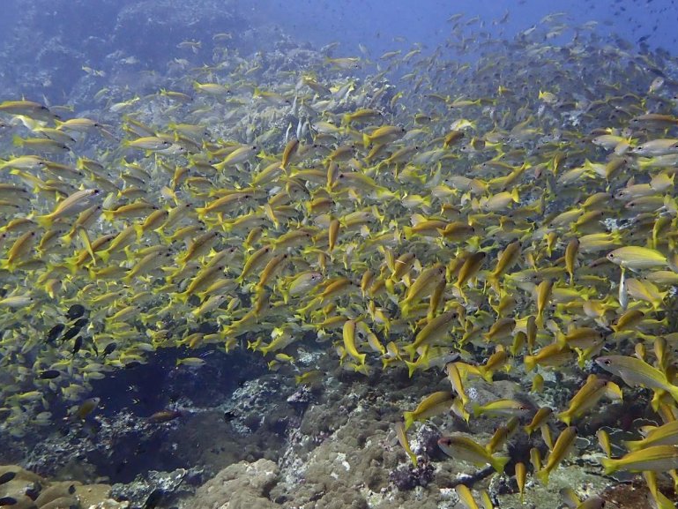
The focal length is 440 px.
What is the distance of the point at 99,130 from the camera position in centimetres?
808

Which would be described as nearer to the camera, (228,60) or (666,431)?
(666,431)

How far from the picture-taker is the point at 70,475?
7.30 meters

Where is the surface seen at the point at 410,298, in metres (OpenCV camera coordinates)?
(0.65, 0.40, 3.90)

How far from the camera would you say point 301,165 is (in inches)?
353

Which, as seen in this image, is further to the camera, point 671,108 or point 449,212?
point 671,108

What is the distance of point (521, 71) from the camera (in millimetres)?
15896

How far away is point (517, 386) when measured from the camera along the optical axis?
5.71 m

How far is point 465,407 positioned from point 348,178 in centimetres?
311

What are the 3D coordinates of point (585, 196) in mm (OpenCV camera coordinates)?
(4224, -996, 7313)

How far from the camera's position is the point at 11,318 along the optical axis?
7.05m

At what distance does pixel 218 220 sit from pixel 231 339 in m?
1.69

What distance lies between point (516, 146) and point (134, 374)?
977cm

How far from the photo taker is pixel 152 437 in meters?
7.93

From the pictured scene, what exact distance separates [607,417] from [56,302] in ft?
28.0

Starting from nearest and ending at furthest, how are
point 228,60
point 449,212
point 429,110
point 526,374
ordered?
1. point 449,212
2. point 526,374
3. point 429,110
4. point 228,60

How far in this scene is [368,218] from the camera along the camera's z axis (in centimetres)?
535

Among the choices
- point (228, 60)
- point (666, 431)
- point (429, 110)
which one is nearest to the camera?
point (666, 431)

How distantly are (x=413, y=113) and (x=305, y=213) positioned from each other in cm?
1096

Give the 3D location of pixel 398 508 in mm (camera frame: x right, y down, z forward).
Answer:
(600, 2525, 4313)

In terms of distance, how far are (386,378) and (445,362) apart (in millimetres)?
1921

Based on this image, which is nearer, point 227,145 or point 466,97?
point 227,145

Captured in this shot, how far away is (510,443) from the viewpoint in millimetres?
4816
